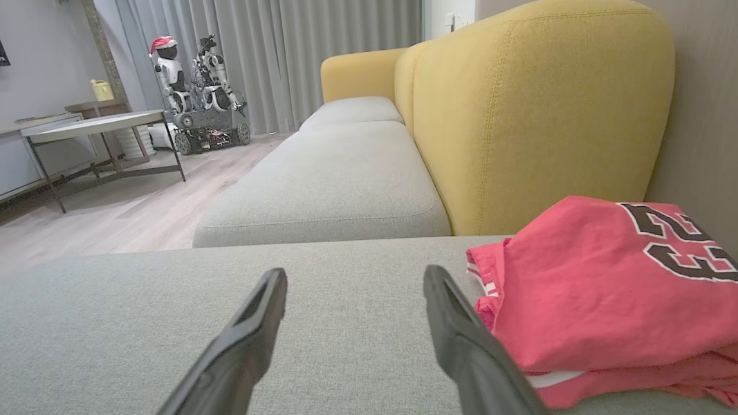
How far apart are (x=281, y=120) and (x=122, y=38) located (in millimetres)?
1719

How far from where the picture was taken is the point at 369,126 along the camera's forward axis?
1494 mm

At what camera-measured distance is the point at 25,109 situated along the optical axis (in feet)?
7.492

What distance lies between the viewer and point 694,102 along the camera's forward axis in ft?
1.768

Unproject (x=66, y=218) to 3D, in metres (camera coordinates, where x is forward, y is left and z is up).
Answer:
(1.826, 1.728, -0.052)

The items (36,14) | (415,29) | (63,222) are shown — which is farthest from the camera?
(415,29)

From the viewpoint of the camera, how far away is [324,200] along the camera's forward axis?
742 millimetres

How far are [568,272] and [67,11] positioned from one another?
13.000 ft

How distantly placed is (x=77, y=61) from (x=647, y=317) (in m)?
3.862

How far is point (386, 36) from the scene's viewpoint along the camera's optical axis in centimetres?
356.2

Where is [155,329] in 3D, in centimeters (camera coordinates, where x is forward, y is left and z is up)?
(33.4, 22.5, -12.8)

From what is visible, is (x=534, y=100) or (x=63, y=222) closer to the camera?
(x=534, y=100)

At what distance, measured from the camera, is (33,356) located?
0.308m

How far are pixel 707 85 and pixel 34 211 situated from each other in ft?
9.798

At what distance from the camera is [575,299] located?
0.829 feet

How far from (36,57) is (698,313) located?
11.947ft

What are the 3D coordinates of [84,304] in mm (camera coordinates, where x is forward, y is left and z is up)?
(391, 356, -120)

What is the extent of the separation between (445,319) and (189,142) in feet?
11.696

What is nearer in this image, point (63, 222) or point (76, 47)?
point (63, 222)

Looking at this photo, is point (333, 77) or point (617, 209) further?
point (333, 77)

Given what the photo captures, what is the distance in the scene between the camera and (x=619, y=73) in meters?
0.535

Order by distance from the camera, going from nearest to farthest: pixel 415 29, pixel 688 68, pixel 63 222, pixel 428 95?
pixel 688 68 < pixel 428 95 < pixel 63 222 < pixel 415 29

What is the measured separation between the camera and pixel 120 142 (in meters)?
2.857
